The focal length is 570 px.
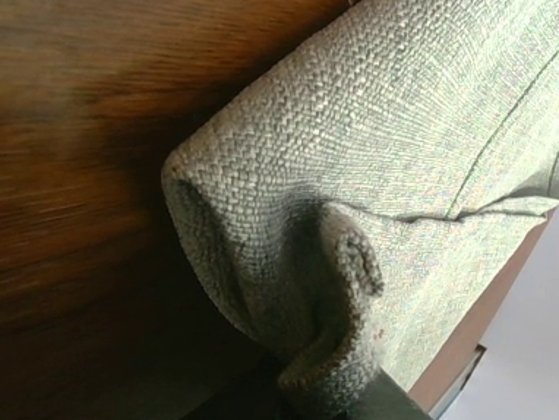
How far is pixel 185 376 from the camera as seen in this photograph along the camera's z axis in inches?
4.51

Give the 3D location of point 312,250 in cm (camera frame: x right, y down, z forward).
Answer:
(0.6, 0.8, 10.5)

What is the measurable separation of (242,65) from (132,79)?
1.8cm

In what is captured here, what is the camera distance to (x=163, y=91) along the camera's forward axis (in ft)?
0.236

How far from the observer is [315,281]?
0.103 metres

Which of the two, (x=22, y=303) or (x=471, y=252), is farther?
(x=471, y=252)

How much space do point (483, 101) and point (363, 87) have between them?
0.081 metres

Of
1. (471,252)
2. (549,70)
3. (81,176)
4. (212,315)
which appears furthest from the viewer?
(471,252)

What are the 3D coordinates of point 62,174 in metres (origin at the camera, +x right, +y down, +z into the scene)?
(-0.024, -0.004, 0.067)

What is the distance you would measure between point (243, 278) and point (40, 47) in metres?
0.050

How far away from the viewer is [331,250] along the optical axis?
99mm

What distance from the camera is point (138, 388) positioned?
103 millimetres

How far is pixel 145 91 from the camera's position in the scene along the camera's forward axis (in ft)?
0.230

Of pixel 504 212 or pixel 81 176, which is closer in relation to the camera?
pixel 81 176

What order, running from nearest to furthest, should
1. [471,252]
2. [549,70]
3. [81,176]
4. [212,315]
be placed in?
[81,176]
[212,315]
[549,70]
[471,252]

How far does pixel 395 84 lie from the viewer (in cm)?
11.1

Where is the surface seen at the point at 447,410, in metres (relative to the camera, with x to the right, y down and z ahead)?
(0.231, 0.277, 0.753)

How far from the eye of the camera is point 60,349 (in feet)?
0.264

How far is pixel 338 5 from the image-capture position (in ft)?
0.301

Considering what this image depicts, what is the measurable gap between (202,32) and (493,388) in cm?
79.2

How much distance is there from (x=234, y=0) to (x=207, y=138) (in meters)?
0.018

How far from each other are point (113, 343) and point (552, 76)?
0.663 feet

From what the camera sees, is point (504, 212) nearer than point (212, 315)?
No
